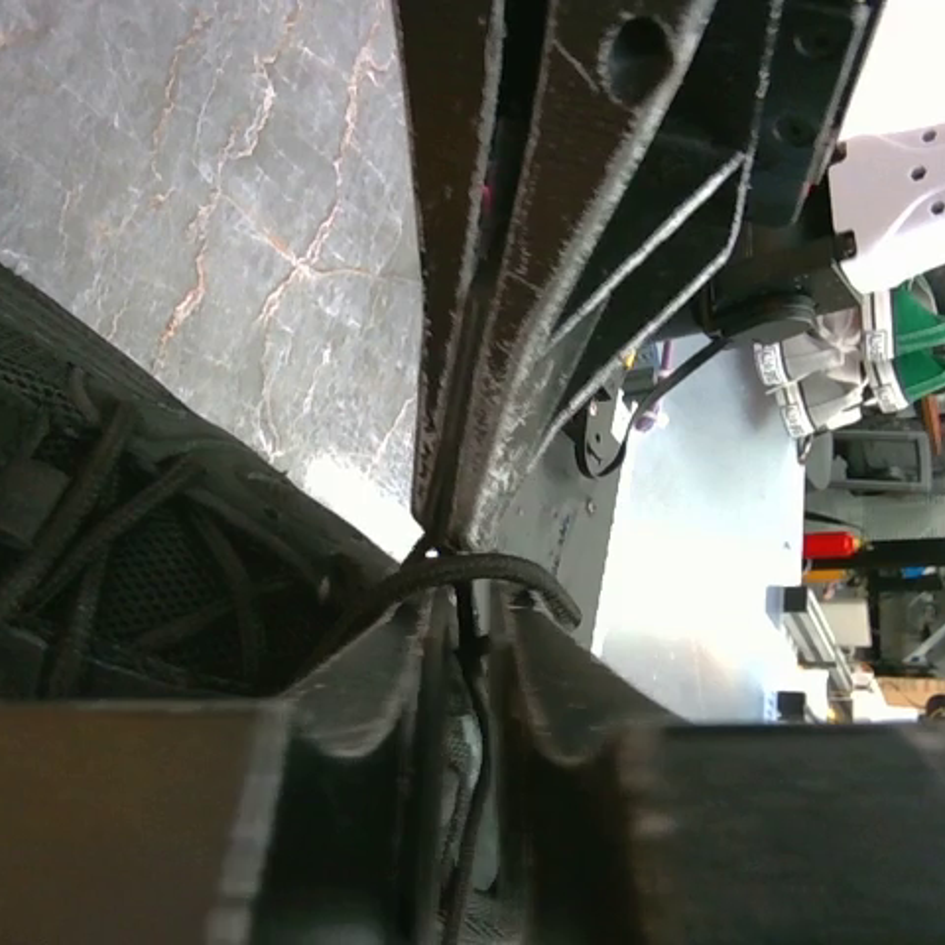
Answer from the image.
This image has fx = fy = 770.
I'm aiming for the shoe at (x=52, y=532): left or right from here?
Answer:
Easy: left.
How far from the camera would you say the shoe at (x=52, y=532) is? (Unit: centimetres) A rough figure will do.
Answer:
Close to 11 cm.
